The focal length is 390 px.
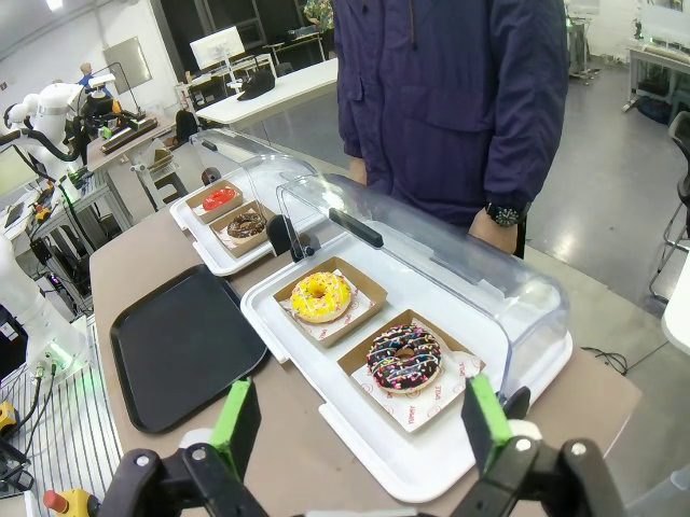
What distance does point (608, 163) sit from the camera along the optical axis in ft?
6.689

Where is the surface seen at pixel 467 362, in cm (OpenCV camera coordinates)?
(15.1, 11.9, 45.5)

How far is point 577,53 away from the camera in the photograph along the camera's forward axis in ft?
10.645

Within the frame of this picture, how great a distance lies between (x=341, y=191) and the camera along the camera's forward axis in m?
0.568

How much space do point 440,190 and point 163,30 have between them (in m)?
5.246

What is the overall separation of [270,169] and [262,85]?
1.592 meters

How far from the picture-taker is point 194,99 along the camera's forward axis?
3204mm

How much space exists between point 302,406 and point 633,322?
1313 millimetres

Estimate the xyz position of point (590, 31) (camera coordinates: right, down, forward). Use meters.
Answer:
(2.971, -2.855, 3.411)

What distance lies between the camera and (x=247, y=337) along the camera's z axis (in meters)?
0.604

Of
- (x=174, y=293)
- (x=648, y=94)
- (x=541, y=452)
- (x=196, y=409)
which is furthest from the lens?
(x=648, y=94)

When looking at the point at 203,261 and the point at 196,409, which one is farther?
the point at 203,261

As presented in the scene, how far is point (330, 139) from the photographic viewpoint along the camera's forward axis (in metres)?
3.212

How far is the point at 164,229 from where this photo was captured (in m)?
0.965

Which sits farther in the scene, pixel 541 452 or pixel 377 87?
pixel 377 87

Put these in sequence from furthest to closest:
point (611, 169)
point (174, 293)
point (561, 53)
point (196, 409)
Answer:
point (611, 169)
point (174, 293)
point (196, 409)
point (561, 53)

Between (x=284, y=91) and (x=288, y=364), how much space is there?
1.785 metres

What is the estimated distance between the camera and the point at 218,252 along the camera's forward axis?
2.602 feet

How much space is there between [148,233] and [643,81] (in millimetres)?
3945

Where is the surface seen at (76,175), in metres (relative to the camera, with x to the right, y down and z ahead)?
(-1.548, -0.527, 1.810)

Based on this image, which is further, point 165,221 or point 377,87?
point 165,221

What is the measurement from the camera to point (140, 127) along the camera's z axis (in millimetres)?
1861

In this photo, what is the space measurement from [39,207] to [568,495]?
92.22 inches
